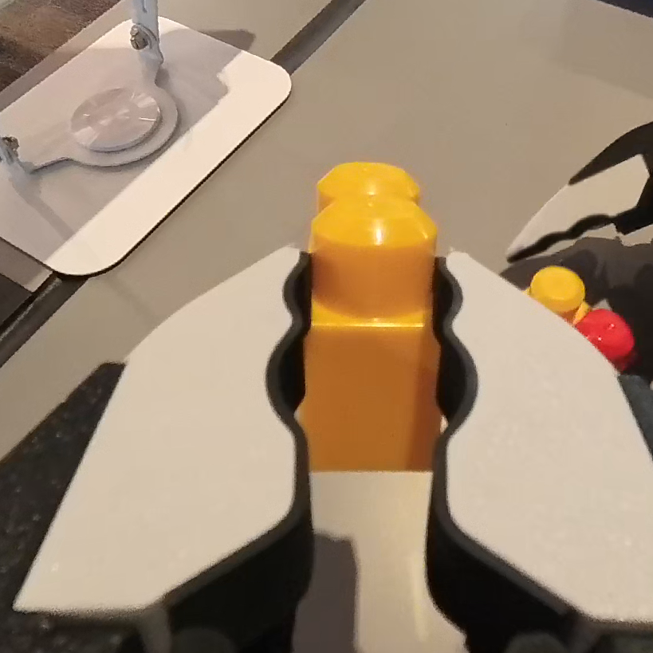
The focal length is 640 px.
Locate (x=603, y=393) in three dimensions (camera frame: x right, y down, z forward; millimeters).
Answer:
(40, 9, 88)

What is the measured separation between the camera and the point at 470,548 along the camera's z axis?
0.227 feet

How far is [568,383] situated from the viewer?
0.294 ft

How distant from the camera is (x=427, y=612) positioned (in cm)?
29.6

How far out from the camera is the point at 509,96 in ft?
1.524

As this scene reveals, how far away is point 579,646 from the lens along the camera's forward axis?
0.062 m

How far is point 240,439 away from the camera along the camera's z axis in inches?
3.27

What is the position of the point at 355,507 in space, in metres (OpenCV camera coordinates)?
(0.017, 0.090, 0.323)

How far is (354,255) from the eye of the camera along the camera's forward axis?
126mm

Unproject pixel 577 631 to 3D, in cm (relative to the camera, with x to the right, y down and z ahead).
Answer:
(2.5, 3.0, 6.2)

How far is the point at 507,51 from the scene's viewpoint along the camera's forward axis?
49.0 centimetres

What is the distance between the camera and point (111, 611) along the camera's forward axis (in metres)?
0.065
